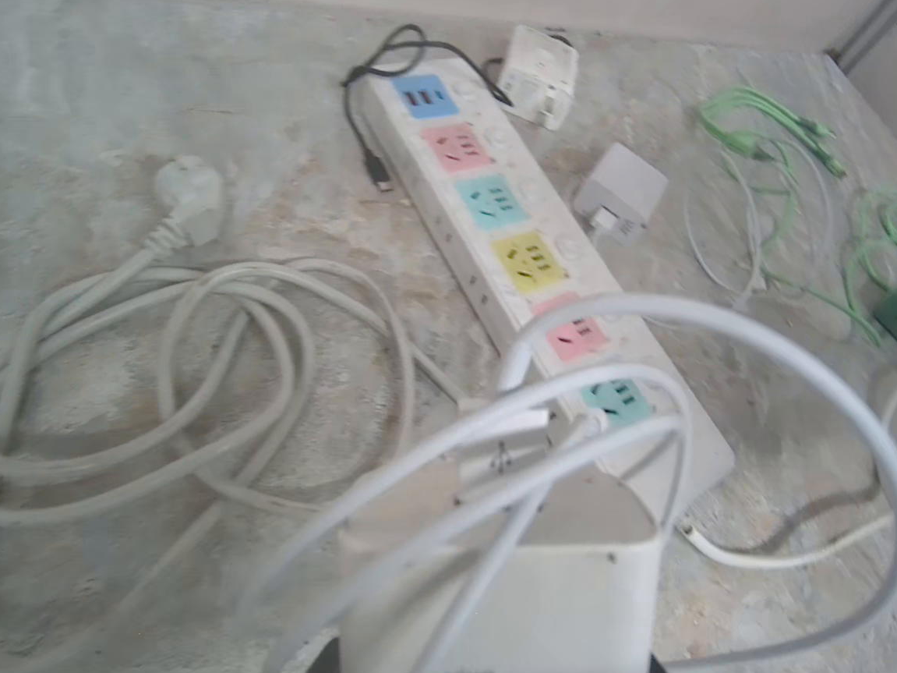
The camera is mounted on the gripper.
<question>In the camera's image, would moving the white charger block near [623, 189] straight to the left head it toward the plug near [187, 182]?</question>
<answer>yes</answer>
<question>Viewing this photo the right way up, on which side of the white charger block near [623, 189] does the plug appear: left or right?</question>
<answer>left</answer>
